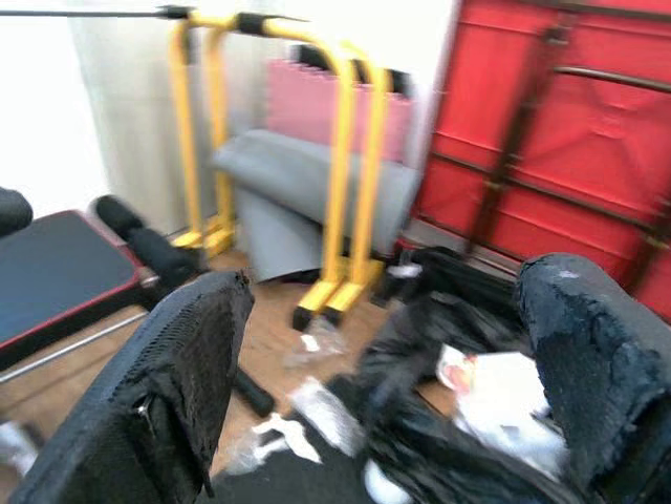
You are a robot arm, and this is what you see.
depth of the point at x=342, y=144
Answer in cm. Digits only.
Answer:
108.2
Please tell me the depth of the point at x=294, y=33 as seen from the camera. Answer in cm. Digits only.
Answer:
98.6
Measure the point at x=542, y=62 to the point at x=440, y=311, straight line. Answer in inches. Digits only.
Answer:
24.4
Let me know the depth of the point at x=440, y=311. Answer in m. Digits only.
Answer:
1.024
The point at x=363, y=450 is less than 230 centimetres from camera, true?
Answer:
yes
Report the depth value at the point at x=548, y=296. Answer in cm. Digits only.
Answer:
8.4
